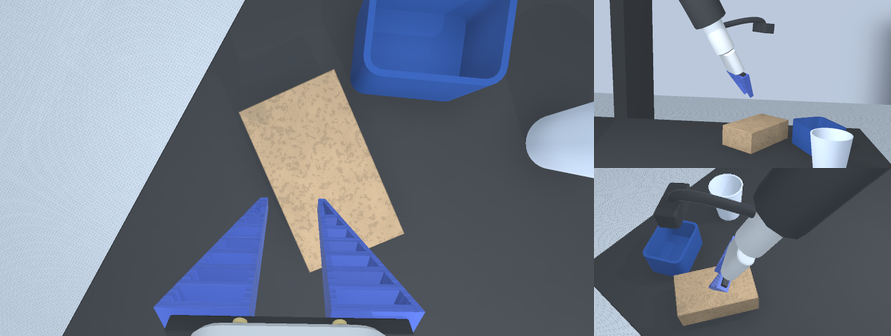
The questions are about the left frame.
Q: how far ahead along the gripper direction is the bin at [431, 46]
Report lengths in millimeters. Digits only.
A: 164
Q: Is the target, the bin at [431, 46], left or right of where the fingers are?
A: right
